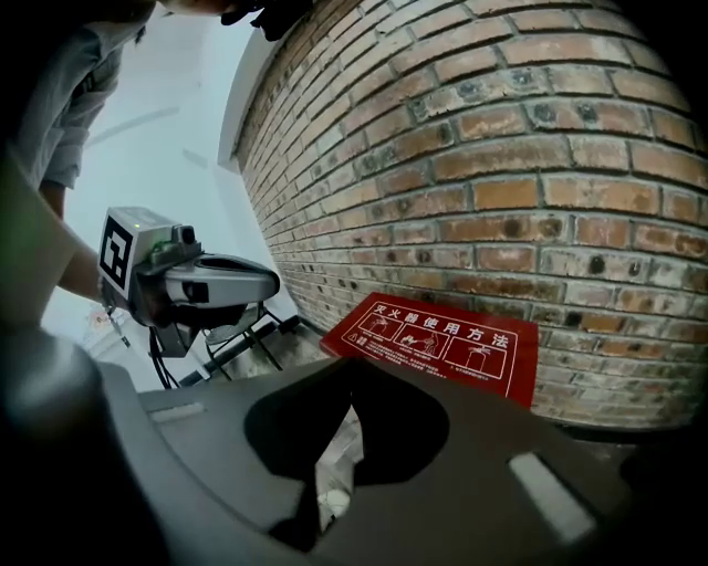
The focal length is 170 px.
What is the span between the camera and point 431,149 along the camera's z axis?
0.818 ft

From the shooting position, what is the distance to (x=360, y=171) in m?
0.378

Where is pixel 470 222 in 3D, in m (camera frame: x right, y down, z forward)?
(0.216, -0.101, 0.266)

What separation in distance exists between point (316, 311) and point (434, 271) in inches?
32.20

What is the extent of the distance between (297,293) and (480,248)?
1.114m

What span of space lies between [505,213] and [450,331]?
0.221 m

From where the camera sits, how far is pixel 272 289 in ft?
0.493

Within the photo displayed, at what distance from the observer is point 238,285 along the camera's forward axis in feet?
0.424

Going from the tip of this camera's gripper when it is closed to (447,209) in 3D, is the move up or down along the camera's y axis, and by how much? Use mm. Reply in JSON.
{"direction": "up", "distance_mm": 183}

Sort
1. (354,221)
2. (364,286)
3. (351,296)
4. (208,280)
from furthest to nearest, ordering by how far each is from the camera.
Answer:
(351,296) → (364,286) → (354,221) → (208,280)

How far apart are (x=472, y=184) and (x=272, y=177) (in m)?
0.812

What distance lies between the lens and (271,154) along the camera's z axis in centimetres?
60.5

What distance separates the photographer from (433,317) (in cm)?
28.4

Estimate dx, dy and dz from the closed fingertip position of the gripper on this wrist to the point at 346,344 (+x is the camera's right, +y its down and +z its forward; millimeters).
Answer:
(-7, 76, 199)

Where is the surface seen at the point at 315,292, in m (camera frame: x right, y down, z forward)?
(-0.212, 0.085, 0.904)

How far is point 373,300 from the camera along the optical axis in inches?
15.83

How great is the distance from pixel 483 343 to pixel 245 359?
152.4 cm

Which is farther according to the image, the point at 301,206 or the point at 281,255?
the point at 281,255

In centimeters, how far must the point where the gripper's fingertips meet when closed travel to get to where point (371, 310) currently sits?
27.0

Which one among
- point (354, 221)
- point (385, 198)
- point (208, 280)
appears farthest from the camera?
point (354, 221)

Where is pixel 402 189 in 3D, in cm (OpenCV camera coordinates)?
(10.3, -18.9, 33.0)

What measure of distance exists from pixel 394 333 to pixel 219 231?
1.308 metres

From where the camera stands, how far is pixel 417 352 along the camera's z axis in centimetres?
23.6

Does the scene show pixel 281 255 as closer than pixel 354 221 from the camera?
No

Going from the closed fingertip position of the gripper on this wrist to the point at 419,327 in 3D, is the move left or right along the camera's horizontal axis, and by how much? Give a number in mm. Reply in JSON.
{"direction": "right", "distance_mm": 122}

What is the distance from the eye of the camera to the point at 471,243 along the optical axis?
0.281 m

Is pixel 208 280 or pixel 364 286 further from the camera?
pixel 364 286
